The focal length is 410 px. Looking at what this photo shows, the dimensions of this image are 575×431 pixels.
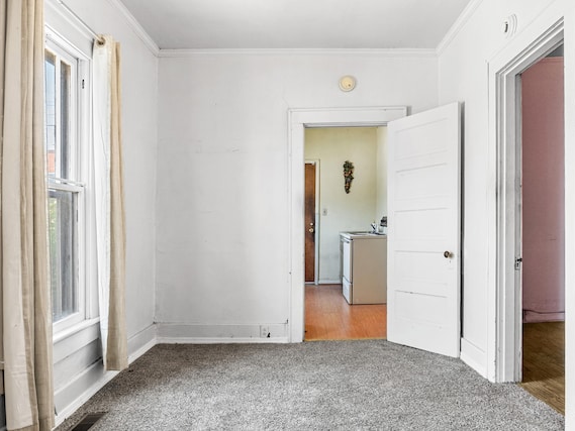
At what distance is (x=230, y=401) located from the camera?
2.43 meters

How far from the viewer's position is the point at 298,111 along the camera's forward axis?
12.1 ft

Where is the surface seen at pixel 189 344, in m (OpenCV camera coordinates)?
(-0.85, 1.12, 3.61)

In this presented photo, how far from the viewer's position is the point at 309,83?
3.69 m

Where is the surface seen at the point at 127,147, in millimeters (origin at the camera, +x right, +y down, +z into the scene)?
(-1199, -509, 3135)

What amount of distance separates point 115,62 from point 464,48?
8.14 feet

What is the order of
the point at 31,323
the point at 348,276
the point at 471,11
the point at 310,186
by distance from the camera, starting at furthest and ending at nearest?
the point at 310,186
the point at 348,276
the point at 471,11
the point at 31,323

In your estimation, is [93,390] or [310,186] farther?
[310,186]

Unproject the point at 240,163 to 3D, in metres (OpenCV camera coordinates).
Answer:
(-0.42, -0.47, 3.70)

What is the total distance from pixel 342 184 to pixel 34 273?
213 inches

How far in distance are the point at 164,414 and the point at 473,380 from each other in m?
1.94

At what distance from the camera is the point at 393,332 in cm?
356

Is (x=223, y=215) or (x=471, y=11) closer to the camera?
(x=471, y=11)

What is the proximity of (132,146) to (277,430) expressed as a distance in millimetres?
2285

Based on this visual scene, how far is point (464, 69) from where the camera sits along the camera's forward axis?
10.2 feet

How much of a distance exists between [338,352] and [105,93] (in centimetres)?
251

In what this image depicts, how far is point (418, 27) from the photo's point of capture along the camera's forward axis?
10.6 feet

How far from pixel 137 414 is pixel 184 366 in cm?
76

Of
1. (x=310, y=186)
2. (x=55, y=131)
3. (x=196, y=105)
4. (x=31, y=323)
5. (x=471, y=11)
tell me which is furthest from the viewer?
(x=310, y=186)

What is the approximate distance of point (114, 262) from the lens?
101 inches

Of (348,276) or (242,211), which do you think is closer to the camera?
(242,211)

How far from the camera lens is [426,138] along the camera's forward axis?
3314mm

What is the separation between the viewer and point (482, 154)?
9.22 feet
